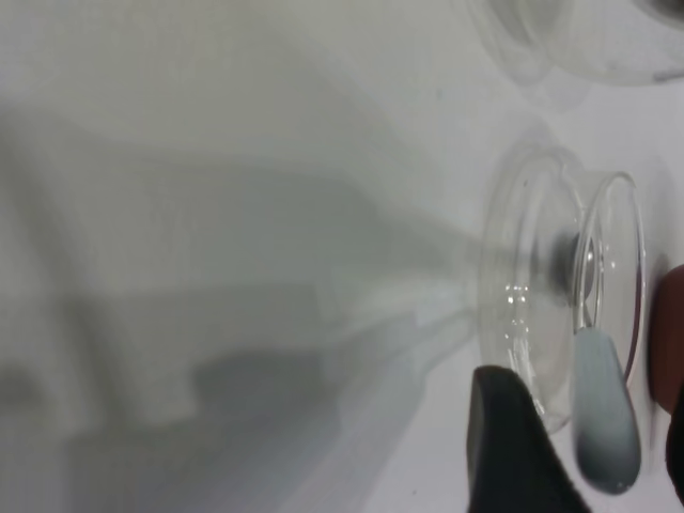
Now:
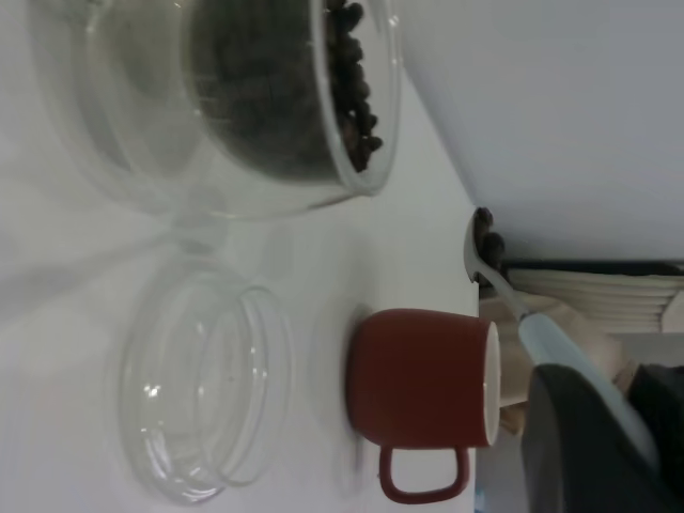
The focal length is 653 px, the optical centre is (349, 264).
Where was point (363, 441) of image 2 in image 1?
[657, 413]
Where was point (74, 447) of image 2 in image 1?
[438, 326]
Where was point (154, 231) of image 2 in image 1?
[510, 94]
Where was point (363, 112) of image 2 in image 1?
out of view
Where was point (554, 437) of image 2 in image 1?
on the gripper
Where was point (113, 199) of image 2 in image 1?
[482, 42]
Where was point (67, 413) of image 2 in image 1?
[435, 284]
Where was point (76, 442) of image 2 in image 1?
[440, 322]
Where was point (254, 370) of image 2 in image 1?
[578, 294]
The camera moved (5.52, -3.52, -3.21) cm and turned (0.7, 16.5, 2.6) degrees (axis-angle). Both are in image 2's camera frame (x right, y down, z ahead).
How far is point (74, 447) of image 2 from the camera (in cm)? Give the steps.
In image 1: (438, 326)
Lens distortion: small
Corrected for the turn = (438, 326) rotated by (-0.7, -16.5, -2.6) degrees = (252, 334)
Shift in x = 252 - 74 = 178 px
Pixels from centre = 252 - 349 = -97 px
Depth = (focal length * move right - pixels from centre * move ahead) / shift = (653 * 5.52 - (-97) * (-3.21)) / 178 = (3604.56 - 311.37) / 178 = 3293.19 / 178 = 18.5 cm
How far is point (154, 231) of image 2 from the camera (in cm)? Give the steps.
In image 1: (510, 94)
Lens distortion: small
Corrected for the turn = (510, 94) rotated by (-0.7, -16.5, -2.6) degrees = (311, 104)
Shift in x = 311 - 154 = 157 px
Pixels from centre = 311 - 349 = -38 px
Depth = (focal length * move right - pixels from centre * move ahead) / shift = (653 * 5.52 - (-38) * (-3.21)) / 157 = (3604.56 - 121.98) / 157 = 3482.58 / 157 = 22.2 cm
